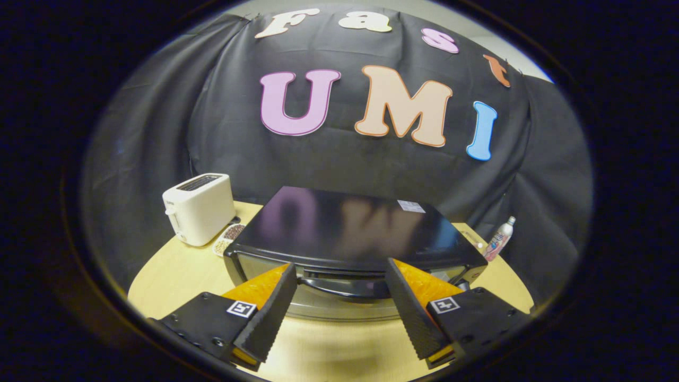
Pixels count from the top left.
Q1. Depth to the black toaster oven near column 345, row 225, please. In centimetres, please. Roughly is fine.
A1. approx. 23 cm

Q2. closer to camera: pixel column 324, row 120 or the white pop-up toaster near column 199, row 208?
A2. the white pop-up toaster near column 199, row 208

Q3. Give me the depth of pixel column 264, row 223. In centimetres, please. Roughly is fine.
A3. approx. 21 cm

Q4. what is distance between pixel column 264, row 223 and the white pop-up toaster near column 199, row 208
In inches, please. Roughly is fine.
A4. approx. 12 in

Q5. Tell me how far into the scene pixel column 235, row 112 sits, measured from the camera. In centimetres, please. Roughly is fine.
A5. approx. 53 cm

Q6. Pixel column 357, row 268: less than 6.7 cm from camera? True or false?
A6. false

